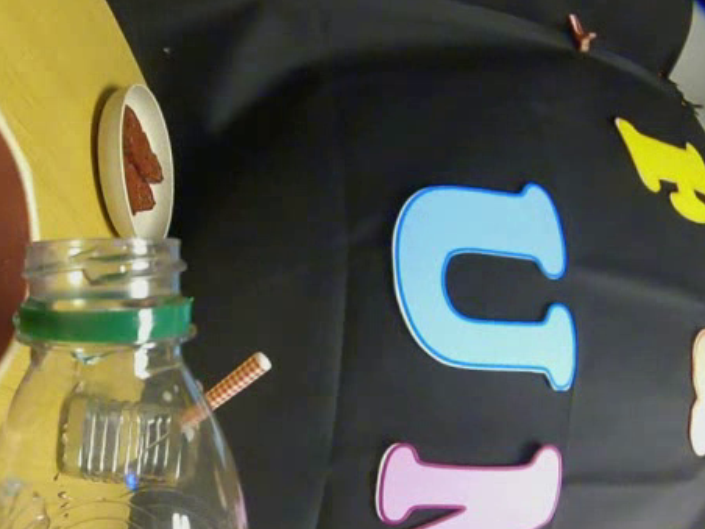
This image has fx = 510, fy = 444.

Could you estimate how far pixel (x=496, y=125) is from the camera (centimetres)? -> 92.1cm.
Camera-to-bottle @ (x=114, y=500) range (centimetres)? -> 6.7cm.
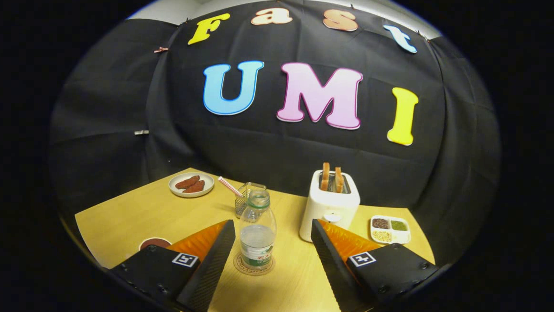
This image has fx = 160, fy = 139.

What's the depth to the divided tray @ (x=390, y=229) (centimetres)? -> 33.6cm.
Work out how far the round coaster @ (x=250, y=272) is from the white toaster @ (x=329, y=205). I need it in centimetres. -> 23.1cm.
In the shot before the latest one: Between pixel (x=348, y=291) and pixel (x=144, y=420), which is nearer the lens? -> Pixel (x=144, y=420).
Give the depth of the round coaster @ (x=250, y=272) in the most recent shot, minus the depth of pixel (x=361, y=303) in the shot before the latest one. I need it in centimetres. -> -50.0cm.
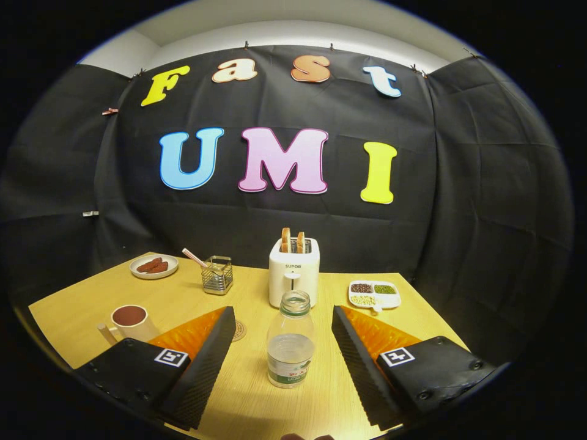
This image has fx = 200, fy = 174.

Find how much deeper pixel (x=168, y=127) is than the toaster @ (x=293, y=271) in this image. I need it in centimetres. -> 31.5cm.
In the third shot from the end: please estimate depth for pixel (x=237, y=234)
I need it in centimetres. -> 73.5cm.
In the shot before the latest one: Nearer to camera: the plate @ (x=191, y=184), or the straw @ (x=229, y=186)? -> The straw.
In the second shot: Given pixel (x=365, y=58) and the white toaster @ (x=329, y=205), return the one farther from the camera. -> Pixel (x=365, y=58).
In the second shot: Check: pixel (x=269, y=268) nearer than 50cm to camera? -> Yes.
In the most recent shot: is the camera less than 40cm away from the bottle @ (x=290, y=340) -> Yes.
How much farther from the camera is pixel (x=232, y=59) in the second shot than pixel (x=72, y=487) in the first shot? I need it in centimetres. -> 57.5cm.
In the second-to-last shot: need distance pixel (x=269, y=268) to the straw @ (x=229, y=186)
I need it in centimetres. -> 26.1cm.
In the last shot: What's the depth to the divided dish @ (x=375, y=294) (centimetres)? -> 48.8cm.
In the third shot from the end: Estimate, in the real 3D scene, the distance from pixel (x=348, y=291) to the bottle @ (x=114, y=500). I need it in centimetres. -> 65.8cm.
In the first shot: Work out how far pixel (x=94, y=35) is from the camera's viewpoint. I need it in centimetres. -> 47.6cm.
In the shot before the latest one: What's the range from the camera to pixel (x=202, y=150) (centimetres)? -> 79.7cm.
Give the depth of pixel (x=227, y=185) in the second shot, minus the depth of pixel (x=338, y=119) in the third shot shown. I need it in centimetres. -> -35.3cm.
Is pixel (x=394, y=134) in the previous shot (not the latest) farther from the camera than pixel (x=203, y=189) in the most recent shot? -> No.
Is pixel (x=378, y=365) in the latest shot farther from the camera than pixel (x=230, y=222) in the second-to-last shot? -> No.
